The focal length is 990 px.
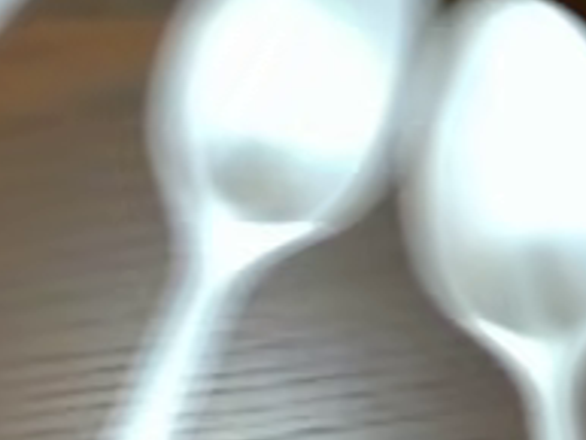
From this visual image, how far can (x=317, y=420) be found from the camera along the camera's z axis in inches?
7.34

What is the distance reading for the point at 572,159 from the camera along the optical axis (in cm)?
16.4

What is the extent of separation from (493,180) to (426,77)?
21 mm

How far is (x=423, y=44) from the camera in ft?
0.549

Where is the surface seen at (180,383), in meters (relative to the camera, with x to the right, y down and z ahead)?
(-0.022, 0.032, 0.188)

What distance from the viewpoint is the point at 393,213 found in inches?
6.89

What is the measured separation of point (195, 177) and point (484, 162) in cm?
5.1

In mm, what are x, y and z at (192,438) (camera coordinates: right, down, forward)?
(-20, 43, 191)

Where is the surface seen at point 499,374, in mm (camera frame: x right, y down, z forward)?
(38, 29, 179)

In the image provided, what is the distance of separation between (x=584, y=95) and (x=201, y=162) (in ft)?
0.218

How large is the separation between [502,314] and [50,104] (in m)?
0.089

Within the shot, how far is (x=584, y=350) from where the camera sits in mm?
174

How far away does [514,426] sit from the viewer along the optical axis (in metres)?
0.181

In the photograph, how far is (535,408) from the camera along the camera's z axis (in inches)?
7.07

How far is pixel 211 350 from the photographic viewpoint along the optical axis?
18.6 centimetres

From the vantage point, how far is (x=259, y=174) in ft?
0.577

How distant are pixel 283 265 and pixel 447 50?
0.157ft

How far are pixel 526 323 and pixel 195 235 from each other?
0.061m
